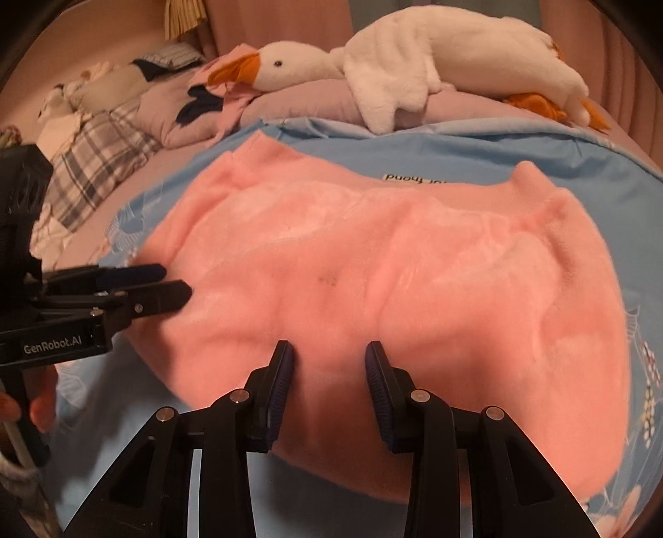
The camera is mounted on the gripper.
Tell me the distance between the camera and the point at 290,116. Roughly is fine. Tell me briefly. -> Somewhere near 0.40m.
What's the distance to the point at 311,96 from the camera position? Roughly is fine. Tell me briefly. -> Roughly 0.38m.
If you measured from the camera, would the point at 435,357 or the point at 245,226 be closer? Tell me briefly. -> The point at 435,357, I think.
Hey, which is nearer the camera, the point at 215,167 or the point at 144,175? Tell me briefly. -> Looks like the point at 215,167.
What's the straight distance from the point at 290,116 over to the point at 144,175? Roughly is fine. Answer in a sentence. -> It's about 0.44m.
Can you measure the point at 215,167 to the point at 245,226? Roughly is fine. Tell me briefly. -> Around 0.10m.
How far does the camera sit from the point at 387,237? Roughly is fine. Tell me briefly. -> Approximately 0.14m.
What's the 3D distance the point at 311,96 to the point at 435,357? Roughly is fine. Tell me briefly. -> Straight line: 0.48m.
